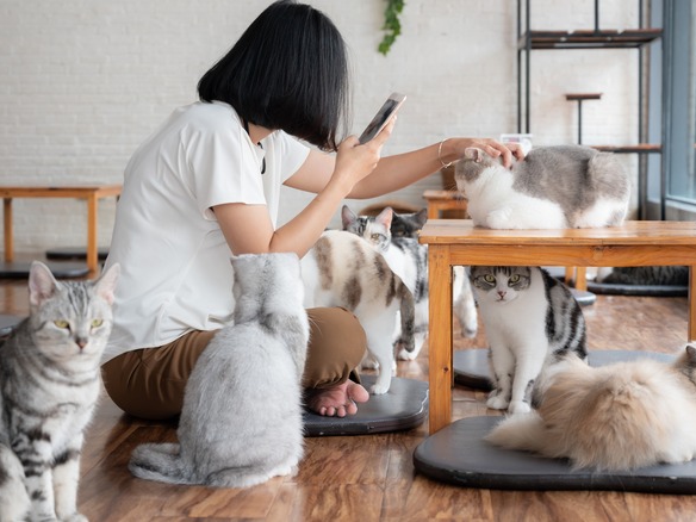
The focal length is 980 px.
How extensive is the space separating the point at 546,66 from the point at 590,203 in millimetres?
4899

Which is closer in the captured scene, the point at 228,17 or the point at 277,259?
the point at 277,259

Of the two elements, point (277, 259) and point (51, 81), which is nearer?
point (277, 259)

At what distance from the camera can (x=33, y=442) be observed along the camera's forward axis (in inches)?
68.7

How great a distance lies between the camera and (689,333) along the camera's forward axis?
294 centimetres

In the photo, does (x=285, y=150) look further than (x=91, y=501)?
Yes

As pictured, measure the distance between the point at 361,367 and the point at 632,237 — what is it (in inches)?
51.7

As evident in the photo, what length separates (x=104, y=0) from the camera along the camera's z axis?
7510 mm

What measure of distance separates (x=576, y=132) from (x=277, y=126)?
5.37 m

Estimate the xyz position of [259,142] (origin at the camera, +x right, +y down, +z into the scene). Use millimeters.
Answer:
(-226, -303, 2507)

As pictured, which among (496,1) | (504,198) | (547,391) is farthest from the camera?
(496,1)

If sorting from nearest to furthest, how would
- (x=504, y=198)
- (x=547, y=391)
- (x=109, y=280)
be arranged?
(x=109, y=280)
(x=547, y=391)
(x=504, y=198)

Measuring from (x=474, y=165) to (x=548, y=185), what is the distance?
21 cm

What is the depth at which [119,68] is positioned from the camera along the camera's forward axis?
24.9 ft

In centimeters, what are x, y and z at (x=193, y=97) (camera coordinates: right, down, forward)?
(-118, -126, 754)

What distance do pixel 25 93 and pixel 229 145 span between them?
5.98 meters

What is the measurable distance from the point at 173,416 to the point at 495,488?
3.16 feet

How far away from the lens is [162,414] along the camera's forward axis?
8.50 ft

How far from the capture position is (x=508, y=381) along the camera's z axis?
2.78 metres

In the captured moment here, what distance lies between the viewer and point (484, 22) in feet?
24.1

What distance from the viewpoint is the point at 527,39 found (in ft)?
21.9

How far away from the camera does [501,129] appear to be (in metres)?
7.42

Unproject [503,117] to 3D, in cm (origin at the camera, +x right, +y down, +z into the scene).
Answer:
(118, -109, 739)
